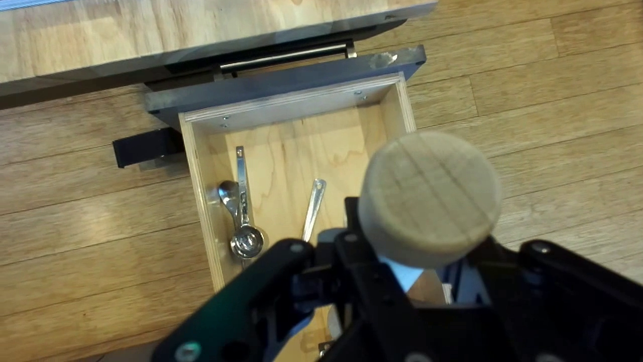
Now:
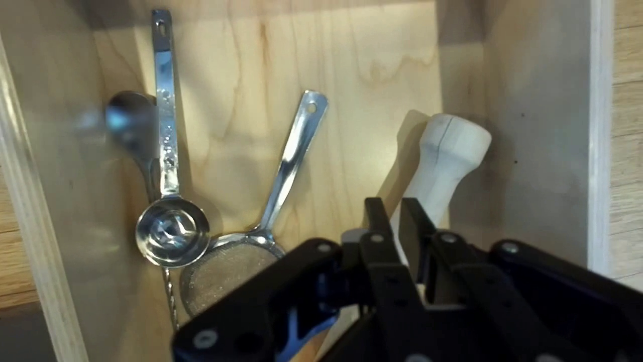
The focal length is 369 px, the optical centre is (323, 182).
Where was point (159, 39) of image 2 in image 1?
[239, 156]
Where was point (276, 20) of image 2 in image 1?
[288, 141]
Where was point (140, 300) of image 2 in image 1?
[234, 274]
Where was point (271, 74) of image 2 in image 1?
[287, 166]
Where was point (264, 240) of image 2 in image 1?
hidden
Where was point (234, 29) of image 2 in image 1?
[270, 148]
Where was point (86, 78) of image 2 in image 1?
[212, 175]
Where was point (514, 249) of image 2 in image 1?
on the gripper
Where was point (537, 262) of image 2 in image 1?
on the gripper
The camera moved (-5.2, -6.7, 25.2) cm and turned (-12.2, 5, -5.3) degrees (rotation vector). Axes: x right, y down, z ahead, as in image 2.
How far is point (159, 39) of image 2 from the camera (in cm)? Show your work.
In image 1: (239, 156)
Lens distortion: small
Corrected for the turn = (239, 156) rotated by (12.2, -5, 5.3) degrees = (207, 63)
Disparity in x = 207 - 159 = 48 px
Pixels from centre = 207 - 323 = -116 px
Depth = (focal length × move right - pixels from centre × move ahead) / disparity = (369 × (-5.2) - (-116) × 25.2) / 48 = (-1918.8 - (-2923.2)) / 48 = 1004.4 / 48 = 20.9 cm
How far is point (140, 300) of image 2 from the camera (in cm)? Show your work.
In image 1: (234, 274)
Lens distortion: small
Corrected for the turn = (234, 274) rotated by (12.2, -5, 5.3) degrees = (197, 185)
Disparity in y = 185 - 300 = -115 px
Pixels from centre = 185 - 182 = 3 px
Depth = (focal length × move down - pixels from centre × move ahead) / disparity = (369 × (-6.7) - 3 × 25.2) / (-115) = (-2472.3 - 75.6) / (-115) = -2547.9 / (-115) = 22.2 cm
